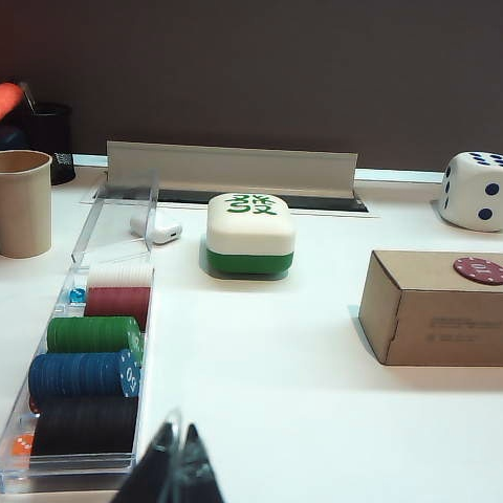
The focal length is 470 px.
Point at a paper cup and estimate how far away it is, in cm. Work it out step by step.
Pixel: (13, 199)
Edge pixels: (11, 150), (11, 258)
Span in pixels = 258 - 150 = 108 px
Physical span ≈ 11.1 cm
Depth = focal length × physical span / span in pixels = 470 × 11.1 / 108 = 48.3 cm
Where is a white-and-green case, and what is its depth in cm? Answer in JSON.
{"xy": [249, 233], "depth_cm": 44.9}
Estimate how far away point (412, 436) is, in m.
0.308
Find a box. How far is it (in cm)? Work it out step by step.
Pixel: (466, 314)
Edge pixels: (454, 366), (455, 252)
Span in pixels = √((455 - 454)² + (366 - 252)²) = 114 px
Physical span ≈ 9.1 cm
Depth = focal length × physical span / span in pixels = 470 × 9.1 / 114 = 37.5 cm
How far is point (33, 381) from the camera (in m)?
0.287
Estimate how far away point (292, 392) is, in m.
0.338
